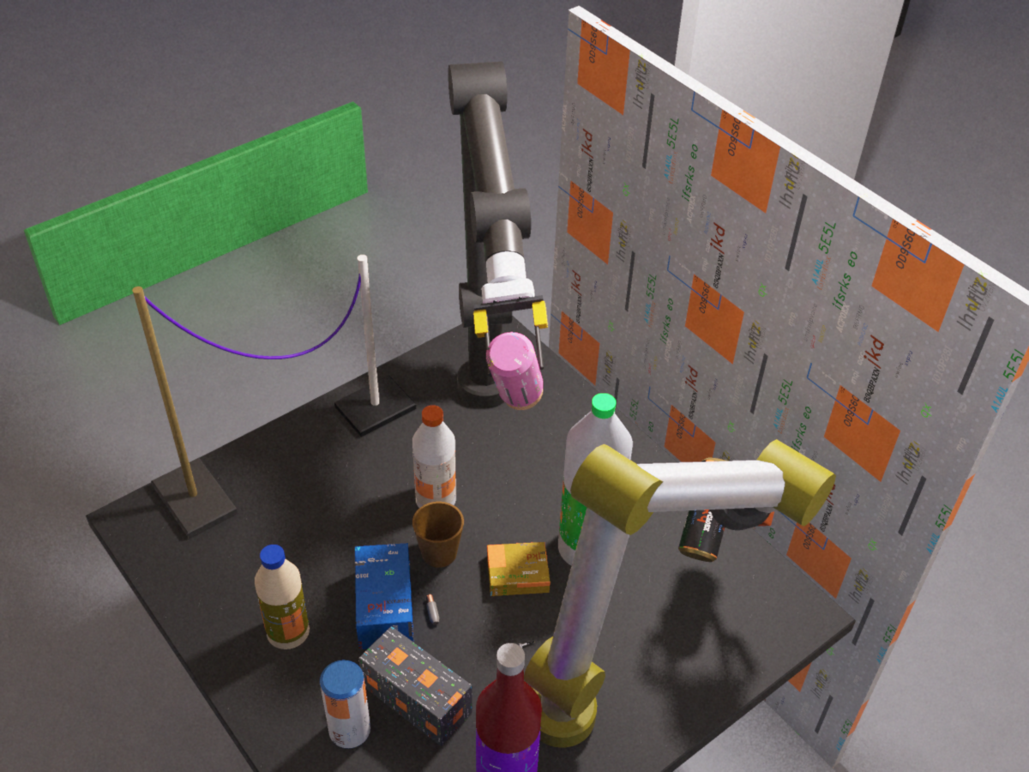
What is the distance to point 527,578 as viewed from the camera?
1.693 m

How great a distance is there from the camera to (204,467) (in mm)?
1835

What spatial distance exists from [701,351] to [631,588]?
0.428m

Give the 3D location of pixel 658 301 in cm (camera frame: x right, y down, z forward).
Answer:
(23.7, -13.8, 196.4)

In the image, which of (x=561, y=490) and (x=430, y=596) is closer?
(x=430, y=596)

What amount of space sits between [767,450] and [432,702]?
52.8 centimetres

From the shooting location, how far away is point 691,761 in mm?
2179

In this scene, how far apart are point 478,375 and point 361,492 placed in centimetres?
26.9

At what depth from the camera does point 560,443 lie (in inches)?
74.97

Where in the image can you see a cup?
(438, 528)

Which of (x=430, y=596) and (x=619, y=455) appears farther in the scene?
(x=430, y=596)

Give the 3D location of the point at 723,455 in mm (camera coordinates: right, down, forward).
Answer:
(350, 117, 2013)

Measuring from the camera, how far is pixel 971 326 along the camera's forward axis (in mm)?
1458

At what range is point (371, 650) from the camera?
1.557 m

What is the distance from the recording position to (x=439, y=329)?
294.7 centimetres

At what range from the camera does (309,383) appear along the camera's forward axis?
2.811 m

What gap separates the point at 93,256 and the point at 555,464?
152.0 cm

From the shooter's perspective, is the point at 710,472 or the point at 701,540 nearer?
the point at 710,472
